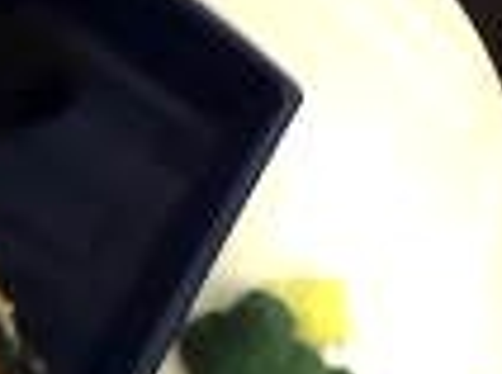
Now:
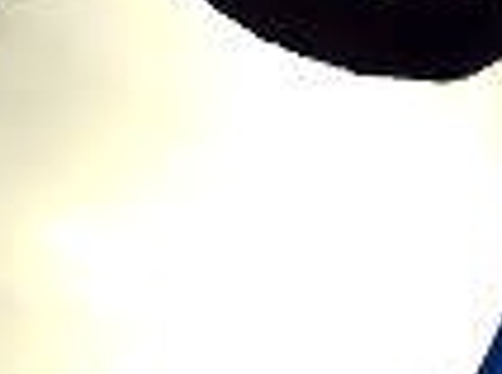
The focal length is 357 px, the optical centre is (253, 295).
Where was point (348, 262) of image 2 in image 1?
out of view
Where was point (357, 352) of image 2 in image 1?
out of view
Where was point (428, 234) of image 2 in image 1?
out of view
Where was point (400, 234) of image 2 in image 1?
out of view
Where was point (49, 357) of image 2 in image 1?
out of view
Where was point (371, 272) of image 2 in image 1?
out of view
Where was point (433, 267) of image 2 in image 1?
out of view
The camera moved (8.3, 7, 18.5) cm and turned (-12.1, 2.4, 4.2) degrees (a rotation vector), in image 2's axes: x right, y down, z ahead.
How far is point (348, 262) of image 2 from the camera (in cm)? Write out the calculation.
In image 1: out of view, so can't triangulate
Estimated depth ≈ 23.9 cm
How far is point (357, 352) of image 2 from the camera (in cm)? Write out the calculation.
In image 1: out of view, so can't triangulate
Estimated depth ≈ 26.8 cm
